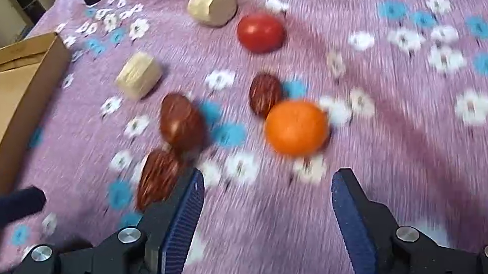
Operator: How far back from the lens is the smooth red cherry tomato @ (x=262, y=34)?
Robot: 21.8 cm
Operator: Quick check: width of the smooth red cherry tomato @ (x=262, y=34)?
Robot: 3.5 cm
